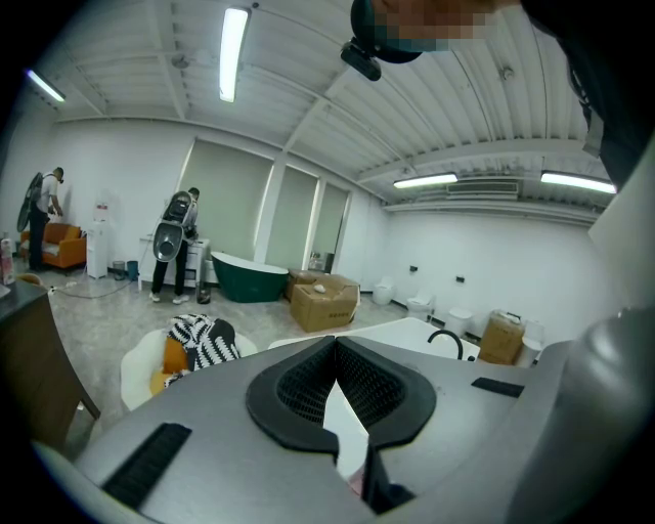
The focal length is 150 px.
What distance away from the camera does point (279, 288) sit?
2.341 metres

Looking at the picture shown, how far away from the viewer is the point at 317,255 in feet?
10.793

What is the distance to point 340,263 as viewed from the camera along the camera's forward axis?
3.525 m

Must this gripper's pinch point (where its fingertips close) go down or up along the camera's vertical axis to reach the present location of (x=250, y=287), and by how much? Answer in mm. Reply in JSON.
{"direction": "down", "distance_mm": 311}

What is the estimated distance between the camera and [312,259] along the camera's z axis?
324.4 cm

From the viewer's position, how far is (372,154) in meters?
2.243

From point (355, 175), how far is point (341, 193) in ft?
1.690

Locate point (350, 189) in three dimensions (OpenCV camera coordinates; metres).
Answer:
(0.472, -1.612, 3.306)

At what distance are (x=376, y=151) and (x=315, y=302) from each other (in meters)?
2.463

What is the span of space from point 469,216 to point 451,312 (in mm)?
1930

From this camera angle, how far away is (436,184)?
2505 mm

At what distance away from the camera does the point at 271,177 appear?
2468mm

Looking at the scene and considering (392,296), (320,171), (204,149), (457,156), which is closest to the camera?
(457,156)

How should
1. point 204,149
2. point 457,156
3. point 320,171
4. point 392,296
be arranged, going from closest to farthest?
point 457,156 < point 204,149 < point 320,171 < point 392,296

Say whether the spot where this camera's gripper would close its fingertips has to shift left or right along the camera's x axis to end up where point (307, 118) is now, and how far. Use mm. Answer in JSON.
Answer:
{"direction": "left", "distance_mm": 286}

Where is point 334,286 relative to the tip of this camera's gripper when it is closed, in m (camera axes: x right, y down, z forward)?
(0.054, 0.293, 1.985)

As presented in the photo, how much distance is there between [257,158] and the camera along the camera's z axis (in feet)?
7.548

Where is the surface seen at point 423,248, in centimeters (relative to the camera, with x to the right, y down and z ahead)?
(212.1, -28.8, 319.7)

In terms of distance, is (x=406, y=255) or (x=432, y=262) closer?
(x=432, y=262)

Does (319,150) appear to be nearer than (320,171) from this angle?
Yes

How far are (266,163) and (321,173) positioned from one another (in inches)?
43.11

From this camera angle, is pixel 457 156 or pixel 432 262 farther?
pixel 432 262

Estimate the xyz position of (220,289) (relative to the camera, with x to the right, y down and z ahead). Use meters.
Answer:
(-1.786, 0.464, 2.210)

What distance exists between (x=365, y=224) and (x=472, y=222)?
232.9 cm

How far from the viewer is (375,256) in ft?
13.151

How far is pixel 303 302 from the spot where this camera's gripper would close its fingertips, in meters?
1.813

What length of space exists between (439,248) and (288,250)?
10.261 feet
